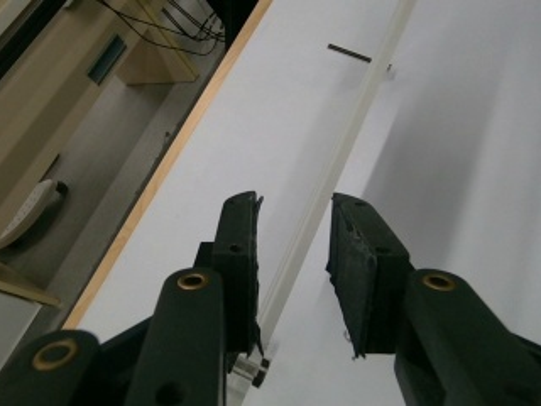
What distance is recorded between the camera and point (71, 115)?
131.5cm

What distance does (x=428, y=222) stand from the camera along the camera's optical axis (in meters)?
0.300

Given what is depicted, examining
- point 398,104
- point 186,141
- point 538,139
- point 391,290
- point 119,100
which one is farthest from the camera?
point 119,100

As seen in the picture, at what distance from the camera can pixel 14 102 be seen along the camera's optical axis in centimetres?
115.6

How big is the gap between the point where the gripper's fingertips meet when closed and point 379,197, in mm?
235

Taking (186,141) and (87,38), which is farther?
(87,38)

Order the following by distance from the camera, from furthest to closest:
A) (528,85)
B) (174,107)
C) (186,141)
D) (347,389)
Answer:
(174,107)
(186,141)
(528,85)
(347,389)

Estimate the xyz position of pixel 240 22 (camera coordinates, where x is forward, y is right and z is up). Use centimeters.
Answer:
(142.3, -11.6, 70.2)

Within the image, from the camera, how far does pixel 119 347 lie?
6.3 centimetres

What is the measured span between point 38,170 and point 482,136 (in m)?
1.373

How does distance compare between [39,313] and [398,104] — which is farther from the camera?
[39,313]

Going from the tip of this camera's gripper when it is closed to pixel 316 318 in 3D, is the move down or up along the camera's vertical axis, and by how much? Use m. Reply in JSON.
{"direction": "down", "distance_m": 0.087}

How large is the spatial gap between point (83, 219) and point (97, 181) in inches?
7.67

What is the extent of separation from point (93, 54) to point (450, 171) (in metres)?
1.408

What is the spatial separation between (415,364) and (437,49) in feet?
1.294

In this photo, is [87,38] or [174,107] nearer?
[87,38]

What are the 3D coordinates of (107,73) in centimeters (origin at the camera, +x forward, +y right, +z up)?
(139.6, -63.3, 50.2)

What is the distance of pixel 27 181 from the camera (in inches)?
48.68

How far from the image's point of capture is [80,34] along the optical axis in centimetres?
128.5

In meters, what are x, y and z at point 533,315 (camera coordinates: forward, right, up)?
(0.241, 0.169, -0.073)

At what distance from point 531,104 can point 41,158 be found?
139.9 cm

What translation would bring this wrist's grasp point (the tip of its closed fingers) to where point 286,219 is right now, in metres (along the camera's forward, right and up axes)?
(0.248, 0.010, -0.008)

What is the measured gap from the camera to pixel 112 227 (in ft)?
4.815

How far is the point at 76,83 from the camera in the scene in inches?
51.50

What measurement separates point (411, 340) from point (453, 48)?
38.9 centimetres

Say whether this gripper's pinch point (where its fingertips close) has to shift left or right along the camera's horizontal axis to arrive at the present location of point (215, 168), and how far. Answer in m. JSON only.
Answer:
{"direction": "left", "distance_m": 0.073}

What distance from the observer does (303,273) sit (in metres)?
0.325
